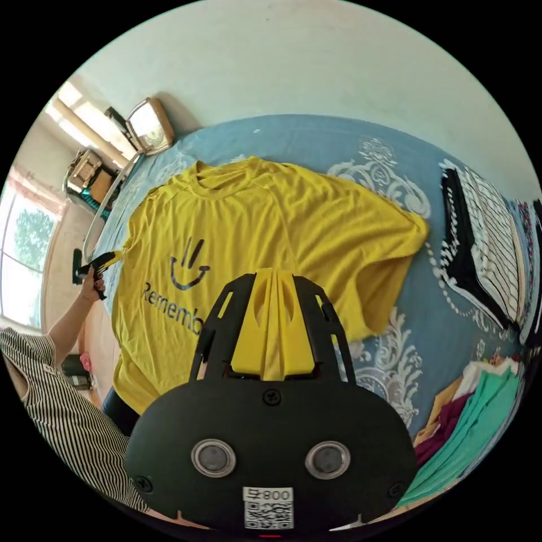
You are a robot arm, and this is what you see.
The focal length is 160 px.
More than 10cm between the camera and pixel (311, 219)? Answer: Yes
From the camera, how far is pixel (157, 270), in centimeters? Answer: About 44.0cm
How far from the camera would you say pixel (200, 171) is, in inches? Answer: About 19.7in
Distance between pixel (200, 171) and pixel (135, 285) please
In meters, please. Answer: About 0.502m
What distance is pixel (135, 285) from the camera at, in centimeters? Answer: About 46.2cm
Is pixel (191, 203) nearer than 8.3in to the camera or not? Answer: No
